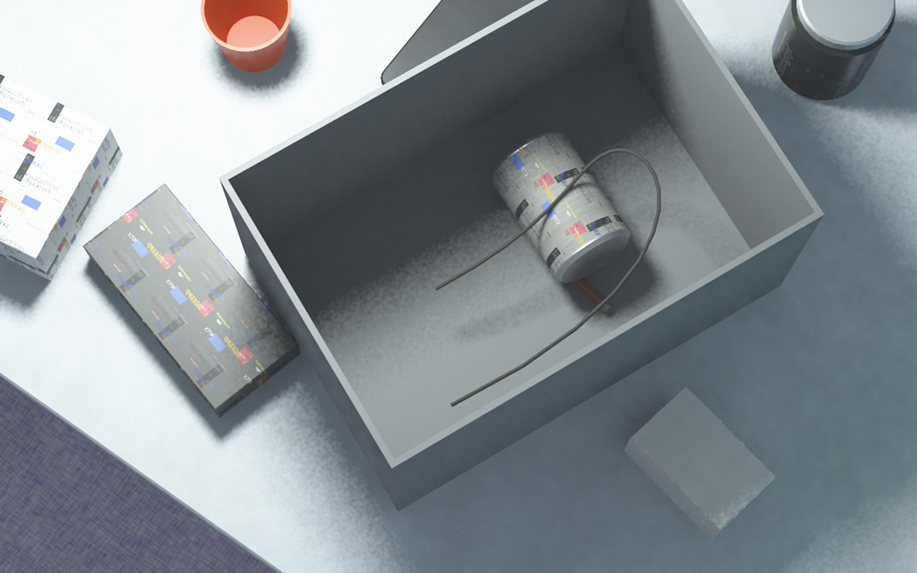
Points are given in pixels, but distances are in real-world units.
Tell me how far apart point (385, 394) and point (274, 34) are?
13.28 inches

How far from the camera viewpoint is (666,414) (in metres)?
1.747

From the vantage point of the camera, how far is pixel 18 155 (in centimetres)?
178.6

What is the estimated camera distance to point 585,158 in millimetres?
1864

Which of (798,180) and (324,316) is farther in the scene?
(324,316)

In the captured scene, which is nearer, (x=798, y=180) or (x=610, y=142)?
(x=798, y=180)

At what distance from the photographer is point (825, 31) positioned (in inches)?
69.07

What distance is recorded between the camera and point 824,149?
187.1 cm

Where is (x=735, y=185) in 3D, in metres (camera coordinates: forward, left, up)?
(1.784, -0.230, 0.084)

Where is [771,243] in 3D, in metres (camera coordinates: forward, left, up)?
(1.621, -0.236, 0.033)

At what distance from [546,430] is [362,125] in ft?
1.023

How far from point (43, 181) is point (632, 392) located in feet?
1.717

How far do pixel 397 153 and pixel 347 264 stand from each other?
107mm

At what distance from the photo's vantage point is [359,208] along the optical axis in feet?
6.075

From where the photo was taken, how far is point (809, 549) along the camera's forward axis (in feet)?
5.855

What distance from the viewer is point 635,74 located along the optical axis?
1.884 m
